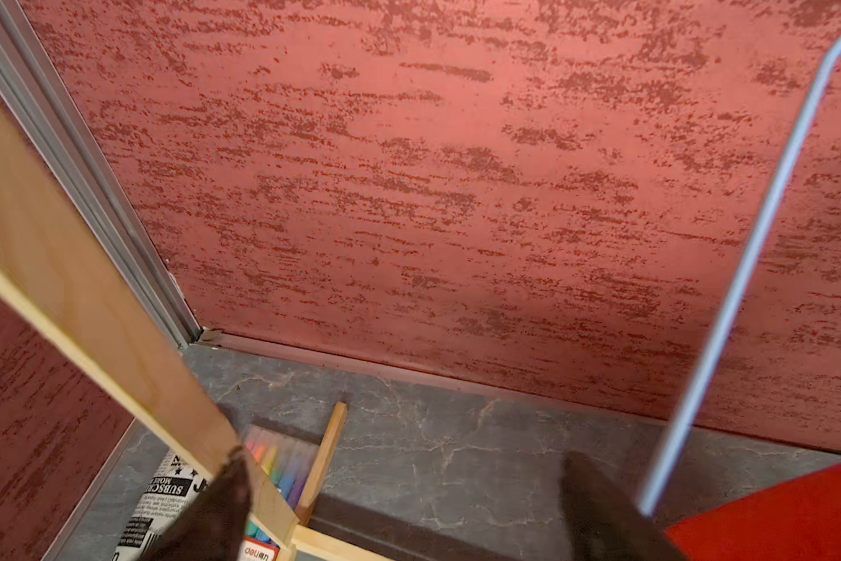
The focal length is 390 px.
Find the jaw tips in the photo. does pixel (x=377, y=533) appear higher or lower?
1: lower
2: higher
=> 1
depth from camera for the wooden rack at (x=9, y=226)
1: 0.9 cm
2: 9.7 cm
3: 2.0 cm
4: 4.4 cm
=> 2
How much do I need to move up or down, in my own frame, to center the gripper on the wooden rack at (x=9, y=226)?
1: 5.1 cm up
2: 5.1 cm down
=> 1
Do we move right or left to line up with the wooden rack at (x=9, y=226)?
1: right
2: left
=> 2
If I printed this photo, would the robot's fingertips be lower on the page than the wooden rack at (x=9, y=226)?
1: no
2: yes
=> 2
